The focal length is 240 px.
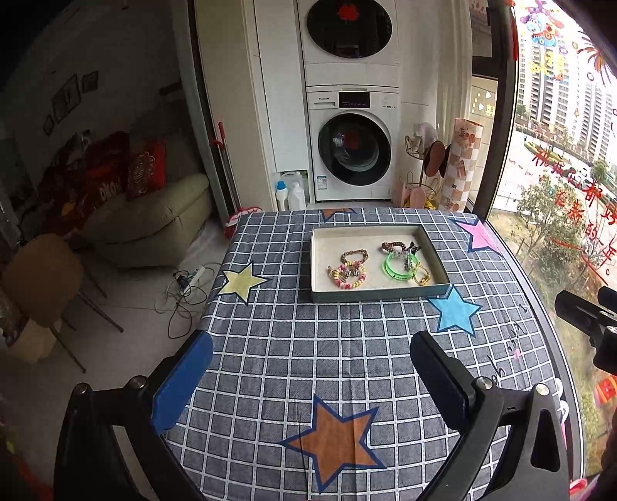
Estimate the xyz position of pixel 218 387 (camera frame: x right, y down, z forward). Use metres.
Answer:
(-0.161, 0.214, 0.351)

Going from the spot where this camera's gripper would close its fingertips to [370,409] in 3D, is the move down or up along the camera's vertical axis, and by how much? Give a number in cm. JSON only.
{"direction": "down", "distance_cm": 19.1}

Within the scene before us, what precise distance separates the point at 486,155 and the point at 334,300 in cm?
149.1

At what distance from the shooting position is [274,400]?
0.334m

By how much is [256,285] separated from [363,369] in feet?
0.941

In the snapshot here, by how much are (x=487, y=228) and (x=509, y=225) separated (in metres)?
0.215

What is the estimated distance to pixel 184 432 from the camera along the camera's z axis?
28.4cm

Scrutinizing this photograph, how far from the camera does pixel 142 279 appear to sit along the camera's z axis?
1.331 metres

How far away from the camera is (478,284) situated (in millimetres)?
455

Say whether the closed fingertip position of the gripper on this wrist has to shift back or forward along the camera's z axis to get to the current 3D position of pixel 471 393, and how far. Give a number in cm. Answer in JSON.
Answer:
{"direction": "back", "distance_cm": 7.0}

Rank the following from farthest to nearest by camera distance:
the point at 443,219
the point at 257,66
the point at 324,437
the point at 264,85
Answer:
the point at 264,85 > the point at 257,66 > the point at 443,219 > the point at 324,437

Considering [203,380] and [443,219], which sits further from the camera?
[443,219]

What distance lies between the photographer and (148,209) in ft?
3.345

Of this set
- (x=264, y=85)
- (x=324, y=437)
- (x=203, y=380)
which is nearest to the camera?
(x=324, y=437)

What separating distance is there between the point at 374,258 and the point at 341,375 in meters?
0.284

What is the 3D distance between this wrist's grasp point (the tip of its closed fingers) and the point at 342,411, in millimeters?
270

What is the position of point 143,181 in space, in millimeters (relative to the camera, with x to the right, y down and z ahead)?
(-1152, -566, 1273)

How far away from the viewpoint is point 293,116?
4.328 ft

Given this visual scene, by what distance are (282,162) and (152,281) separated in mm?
1207

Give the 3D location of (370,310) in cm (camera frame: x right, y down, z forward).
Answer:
(11.6, 9.1, 44.5)

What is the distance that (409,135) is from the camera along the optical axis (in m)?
1.357

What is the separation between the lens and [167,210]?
1.003 metres

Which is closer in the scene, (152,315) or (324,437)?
(324,437)

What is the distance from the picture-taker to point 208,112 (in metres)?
1.027

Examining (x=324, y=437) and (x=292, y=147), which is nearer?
(x=324, y=437)

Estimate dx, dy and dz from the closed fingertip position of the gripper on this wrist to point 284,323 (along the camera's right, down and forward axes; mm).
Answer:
(-51, 79, 310)

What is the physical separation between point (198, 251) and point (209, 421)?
135.9cm
